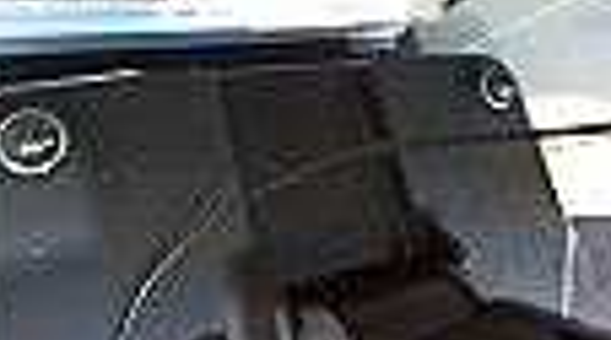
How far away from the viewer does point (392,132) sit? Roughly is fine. 56 cm
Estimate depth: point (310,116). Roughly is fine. 57 cm
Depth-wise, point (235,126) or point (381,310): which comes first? point (381,310)
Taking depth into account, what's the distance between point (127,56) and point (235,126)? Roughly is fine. 29 cm
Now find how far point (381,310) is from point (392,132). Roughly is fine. 23 cm
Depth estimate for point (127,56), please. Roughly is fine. 70 cm
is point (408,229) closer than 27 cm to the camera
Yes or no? no
